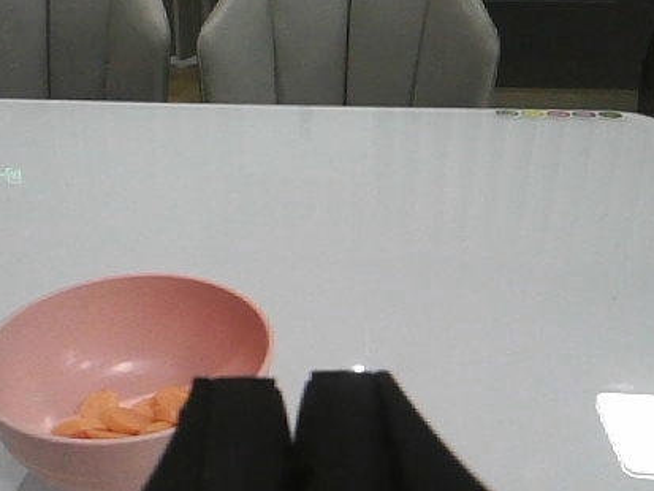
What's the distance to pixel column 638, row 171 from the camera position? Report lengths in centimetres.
About 73.4 centimetres.
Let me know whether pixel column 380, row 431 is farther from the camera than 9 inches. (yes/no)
no
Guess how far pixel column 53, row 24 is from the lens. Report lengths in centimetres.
It's 133.7 centimetres away.
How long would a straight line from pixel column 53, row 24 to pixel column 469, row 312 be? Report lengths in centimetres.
Approximately 109.7 centimetres.
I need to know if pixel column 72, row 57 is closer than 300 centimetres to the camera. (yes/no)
yes
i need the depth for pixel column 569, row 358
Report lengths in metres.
Pixel column 569, row 358 sits about 0.465 metres away.
